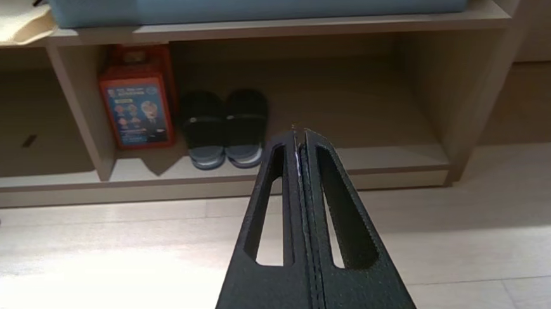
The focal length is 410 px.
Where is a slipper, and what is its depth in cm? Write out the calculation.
Location: (245, 106)
Endpoints: (226, 128), (266, 129)
Apparent size = √((266 − 226)² + (129 − 128)²) = 40 px
True size ≈ 9.6 cm
Depth = focal length × true size / apparent size = 410 × 9.6 / 40 = 98.4 cm
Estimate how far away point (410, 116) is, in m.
1.07
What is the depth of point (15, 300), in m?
0.80
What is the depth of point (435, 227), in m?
0.91
